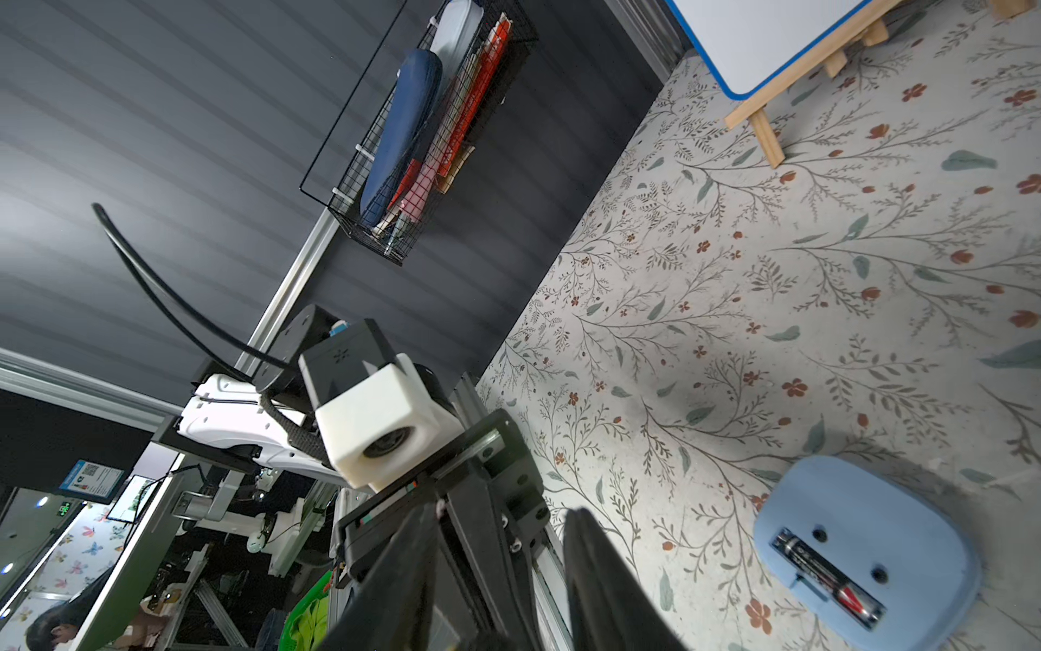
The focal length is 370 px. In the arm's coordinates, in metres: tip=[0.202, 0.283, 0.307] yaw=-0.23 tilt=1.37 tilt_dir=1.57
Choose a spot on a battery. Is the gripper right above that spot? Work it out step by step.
Battery: at (847, 593)
Spot straight below the gripper: (857, 650)
Gap right in the image ≈ 0.018 m (as if seen from straight overhead; perspective puts the point's pixel left of the landing spot)
Gap up in the image ≈ 0.021 m
Image right, in the arm's axes = (cos(yaw), sin(yaw)) = (cos(-0.23), sin(-0.23)) = (0.974, -0.228)
Image up, in the arm's axes = (-sin(yaw), cos(yaw)) = (0.228, 0.974)
Move = gap right × image right + gap up × image up = 0.018 × (0.974, -0.228) + 0.021 × (0.228, 0.974) = (0.022, 0.016) m
New position = tip + move = (0.202, 0.283) + (0.022, 0.016) = (0.224, 0.299) m
Distance to move = √(0.022² + 0.016²) = 0.027 m
Lined up (within 0.02 m)? 0.027 ≥ 0.02, so no
